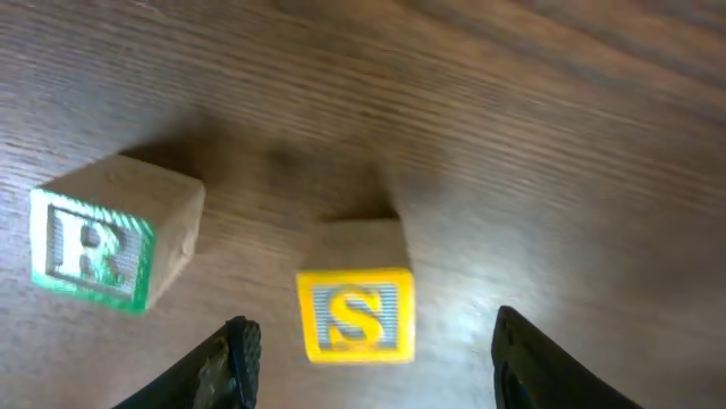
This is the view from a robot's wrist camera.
Input: How far do you reckon the table at <567, 126> is from the point at <280, 319>? Give it in cm. A rough figure will do. Leave out the unit.
Output: 12
Input: I'd like to know the distance between the point at <610, 218> and the point at <60, 311>. Give it in cm. A rough figure will do. Leave out the unit.
Output: 20
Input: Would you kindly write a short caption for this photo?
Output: Two letter blocks rest on a dark wooden surface in front of a black gripper.
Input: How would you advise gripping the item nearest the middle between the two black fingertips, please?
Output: Gently, by two opposite sides
Input: is the point at <604, 232> behind the point at <467, 27> depth-wise
Yes or no?
Output: Yes
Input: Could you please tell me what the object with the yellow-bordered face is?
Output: A letter block
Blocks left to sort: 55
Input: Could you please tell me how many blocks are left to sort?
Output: 55 blocks
